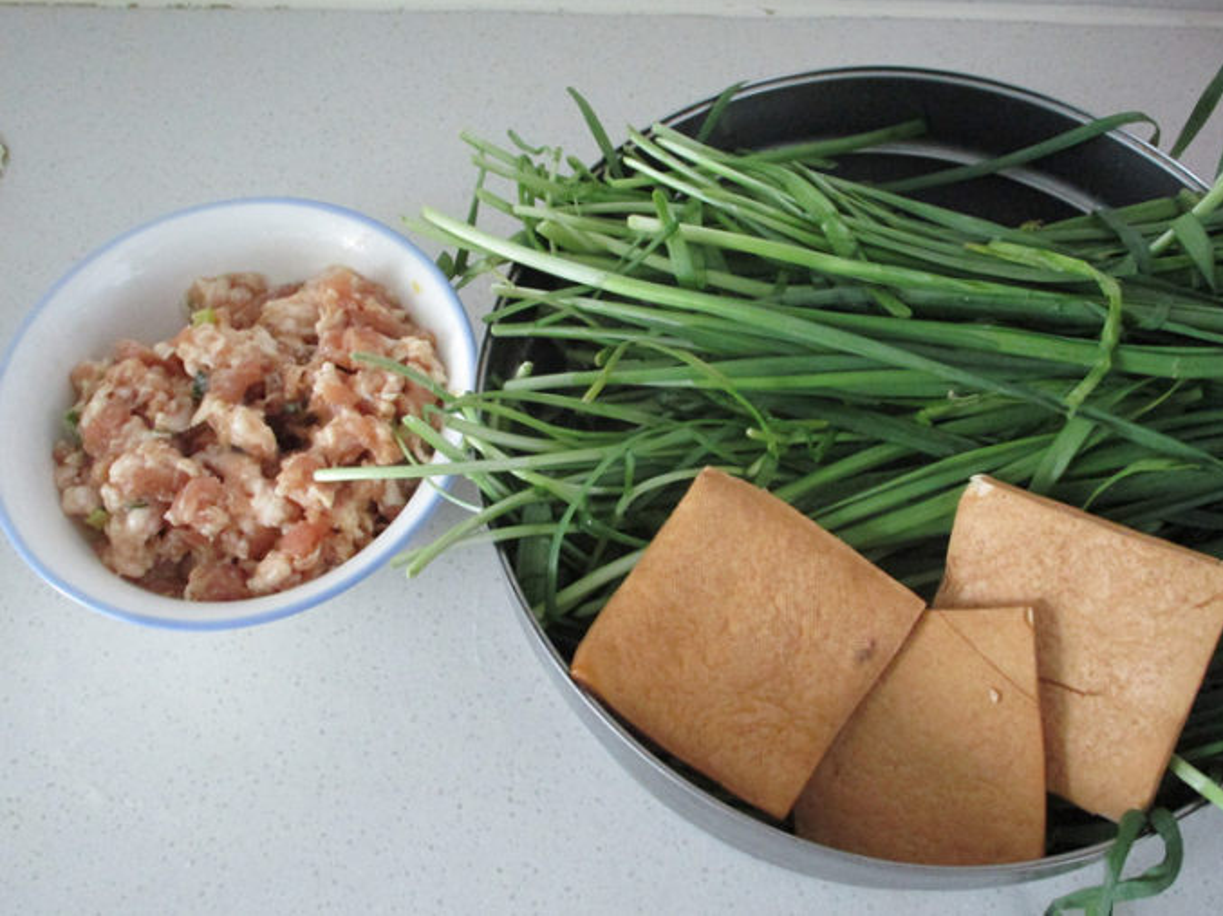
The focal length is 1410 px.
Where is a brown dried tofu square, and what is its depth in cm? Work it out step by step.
Position in the image: (745, 638)
Edge pixels: (633, 725), (853, 551)
Size in pixels = √((853 - 633)² + (725 - 551)²) = 280 px
Actual size ≈ 8.4 cm
Depth = focal length × actual size / size in pixels = 1410 × 8.4 / 280 = 42.3 cm
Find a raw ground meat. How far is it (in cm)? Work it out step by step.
Position in the image: (246, 438)
Edge pixels: (91, 535), (416, 326)
Size in pixels = √((416 - 91)² + (535 - 326)²) = 386 px
Actual size ≈ 13.4 cm
Depth = focal length × actual size / size in pixels = 1410 × 13.4 / 386 = 48.9 cm
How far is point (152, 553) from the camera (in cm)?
48.3
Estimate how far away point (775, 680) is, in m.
0.42
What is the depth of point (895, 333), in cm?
44.6
